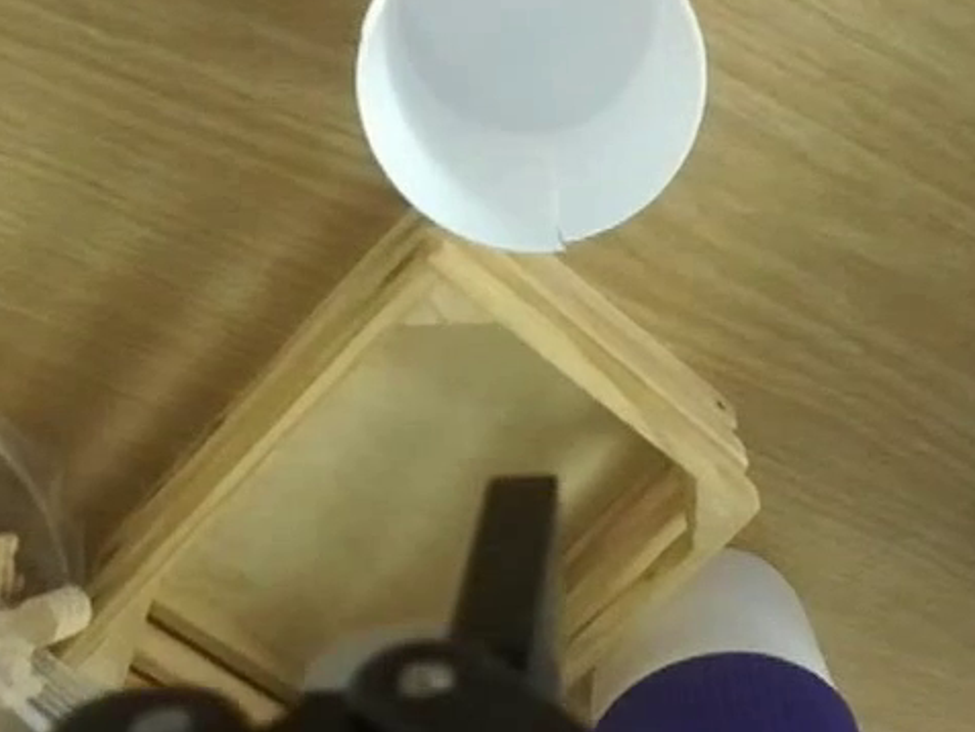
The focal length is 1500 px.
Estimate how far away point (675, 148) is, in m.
0.315
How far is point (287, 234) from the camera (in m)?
0.404
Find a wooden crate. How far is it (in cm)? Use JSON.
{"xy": [595, 350], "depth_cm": 37.5}
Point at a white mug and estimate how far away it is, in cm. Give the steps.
Position in the image: (534, 78)
Opposite edges: (361, 40), (690, 1)
Size in the image = √((690 - 361)² + (40 - 1)²) = 331 px
Real size ≈ 6.7 cm
Depth = focal length × real size / size in the image = 1500 × 6.7 / 331 = 30.4 cm
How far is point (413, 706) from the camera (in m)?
0.111
